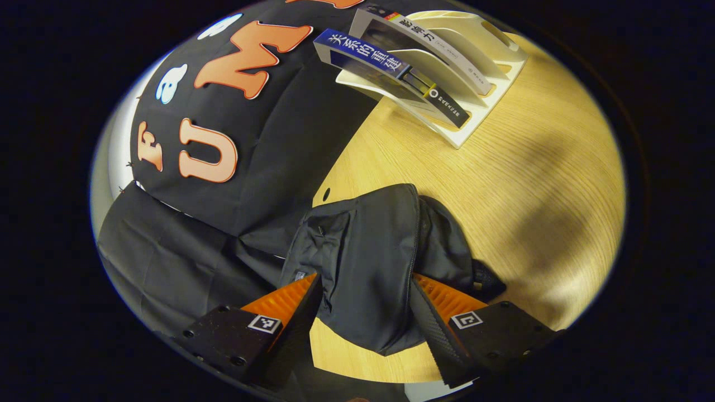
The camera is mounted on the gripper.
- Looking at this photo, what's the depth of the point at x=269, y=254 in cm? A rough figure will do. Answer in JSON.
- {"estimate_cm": 95}
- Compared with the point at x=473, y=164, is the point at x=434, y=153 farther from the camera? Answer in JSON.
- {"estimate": true}
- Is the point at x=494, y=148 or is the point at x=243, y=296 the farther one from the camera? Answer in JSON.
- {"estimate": "point at x=243, y=296"}
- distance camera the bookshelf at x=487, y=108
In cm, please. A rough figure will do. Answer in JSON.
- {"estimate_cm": 17}
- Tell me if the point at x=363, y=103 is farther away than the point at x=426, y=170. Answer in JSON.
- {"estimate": true}
